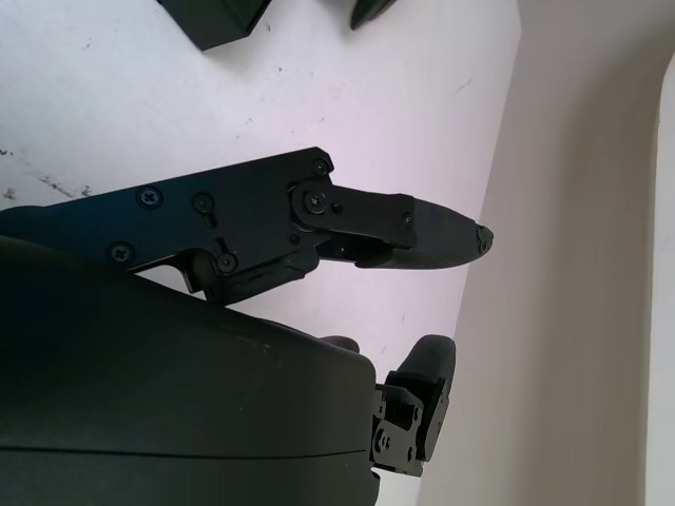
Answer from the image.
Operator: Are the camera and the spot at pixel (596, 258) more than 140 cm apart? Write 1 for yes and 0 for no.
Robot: 0
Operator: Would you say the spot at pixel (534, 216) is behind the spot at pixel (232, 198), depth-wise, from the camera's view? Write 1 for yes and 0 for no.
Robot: 1
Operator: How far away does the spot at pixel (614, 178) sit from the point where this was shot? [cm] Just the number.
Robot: 59.4
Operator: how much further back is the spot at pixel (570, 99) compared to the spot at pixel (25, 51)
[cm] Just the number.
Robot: 49.2
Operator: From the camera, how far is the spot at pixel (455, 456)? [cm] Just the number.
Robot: 55.8
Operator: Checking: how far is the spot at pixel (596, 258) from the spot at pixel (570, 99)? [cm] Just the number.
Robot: 27.4
